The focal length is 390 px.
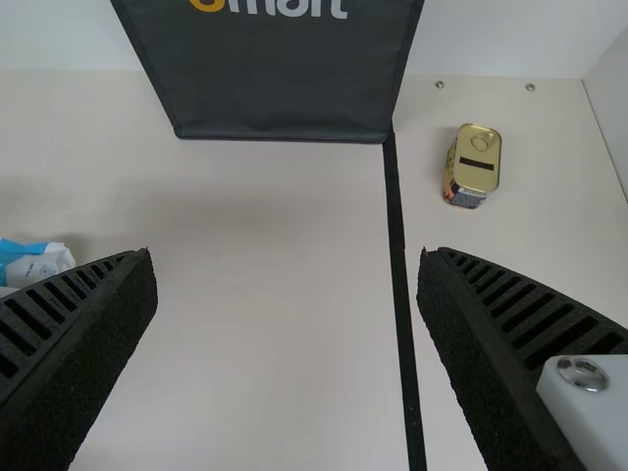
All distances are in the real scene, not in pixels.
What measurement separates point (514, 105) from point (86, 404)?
651 millimetres

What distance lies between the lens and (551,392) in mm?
61

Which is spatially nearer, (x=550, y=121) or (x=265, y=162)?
(x=265, y=162)

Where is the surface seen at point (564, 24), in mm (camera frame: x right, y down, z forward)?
(342, -289, 522)

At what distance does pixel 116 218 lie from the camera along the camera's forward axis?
1.584 ft

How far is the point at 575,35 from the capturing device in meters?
0.537

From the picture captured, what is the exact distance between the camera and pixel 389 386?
16.02 inches

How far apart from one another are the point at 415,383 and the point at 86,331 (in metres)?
0.390

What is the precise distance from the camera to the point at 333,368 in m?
0.413

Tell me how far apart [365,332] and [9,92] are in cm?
61.7

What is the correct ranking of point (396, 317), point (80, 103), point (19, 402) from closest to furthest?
1. point (19, 402)
2. point (396, 317)
3. point (80, 103)

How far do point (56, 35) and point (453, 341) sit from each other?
0.672 m

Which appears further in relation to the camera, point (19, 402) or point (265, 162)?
point (265, 162)

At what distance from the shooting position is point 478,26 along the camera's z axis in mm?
526

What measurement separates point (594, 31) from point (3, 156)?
83.2 cm

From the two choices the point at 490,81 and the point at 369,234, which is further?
the point at 490,81

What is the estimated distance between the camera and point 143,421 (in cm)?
38.8

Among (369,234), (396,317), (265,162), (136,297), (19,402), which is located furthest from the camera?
(265,162)

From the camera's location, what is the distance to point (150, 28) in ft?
1.259

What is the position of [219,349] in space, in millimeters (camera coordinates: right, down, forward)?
(-104, 125, 419)

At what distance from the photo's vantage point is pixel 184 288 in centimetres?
44.7

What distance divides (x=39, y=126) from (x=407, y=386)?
0.598m

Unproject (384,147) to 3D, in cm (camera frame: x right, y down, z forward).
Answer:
(9.6, -12.2, 53.7)
